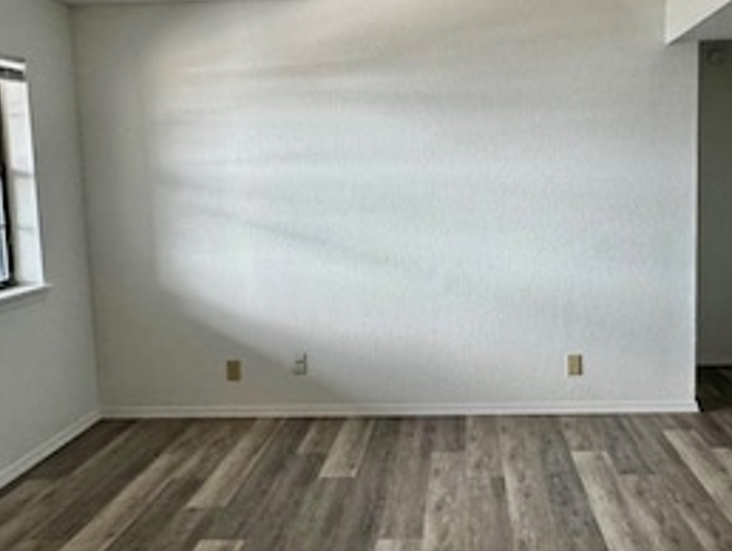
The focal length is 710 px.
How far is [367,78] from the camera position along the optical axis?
13.1ft

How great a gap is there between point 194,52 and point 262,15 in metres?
0.44

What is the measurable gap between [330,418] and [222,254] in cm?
114

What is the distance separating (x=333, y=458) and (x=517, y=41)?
8.03ft

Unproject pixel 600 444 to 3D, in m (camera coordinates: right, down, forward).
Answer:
(1.23, 0.86, 3.60)

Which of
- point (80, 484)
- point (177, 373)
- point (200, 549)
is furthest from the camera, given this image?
point (177, 373)

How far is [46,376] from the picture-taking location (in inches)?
154

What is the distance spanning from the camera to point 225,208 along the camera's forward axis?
4.20m

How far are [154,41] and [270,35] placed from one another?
0.66 m

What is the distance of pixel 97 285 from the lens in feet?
14.3

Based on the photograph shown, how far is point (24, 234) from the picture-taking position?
3.88 m

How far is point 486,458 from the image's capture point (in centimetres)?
351

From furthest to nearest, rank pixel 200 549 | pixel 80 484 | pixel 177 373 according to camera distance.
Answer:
pixel 177 373 > pixel 80 484 > pixel 200 549

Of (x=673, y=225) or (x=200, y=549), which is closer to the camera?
(x=200, y=549)

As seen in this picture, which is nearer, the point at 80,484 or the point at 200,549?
the point at 200,549

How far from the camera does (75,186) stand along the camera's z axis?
13.8ft

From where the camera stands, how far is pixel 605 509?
2894 millimetres

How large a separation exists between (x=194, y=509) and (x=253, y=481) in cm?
34

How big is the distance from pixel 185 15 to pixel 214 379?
2.09 metres

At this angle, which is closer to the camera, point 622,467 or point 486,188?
point 622,467

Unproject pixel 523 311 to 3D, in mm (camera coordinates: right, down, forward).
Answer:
(929, 195, 4033)

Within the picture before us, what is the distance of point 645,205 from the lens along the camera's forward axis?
387cm

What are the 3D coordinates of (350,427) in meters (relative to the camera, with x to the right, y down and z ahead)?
(-0.06, 0.84, 4.07)
